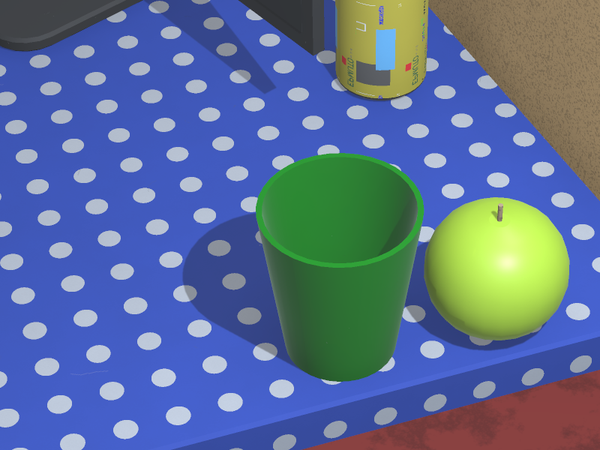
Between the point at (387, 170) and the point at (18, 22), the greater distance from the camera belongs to the point at (18, 22).
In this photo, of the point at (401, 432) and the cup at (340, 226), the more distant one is the point at (401, 432).
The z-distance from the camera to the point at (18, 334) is 42in.
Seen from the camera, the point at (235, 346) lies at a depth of 42in.
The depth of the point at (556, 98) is 45in.
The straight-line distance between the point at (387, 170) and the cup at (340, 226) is 2in.
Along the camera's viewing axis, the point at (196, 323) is 43in out.
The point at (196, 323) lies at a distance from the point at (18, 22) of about 11in.
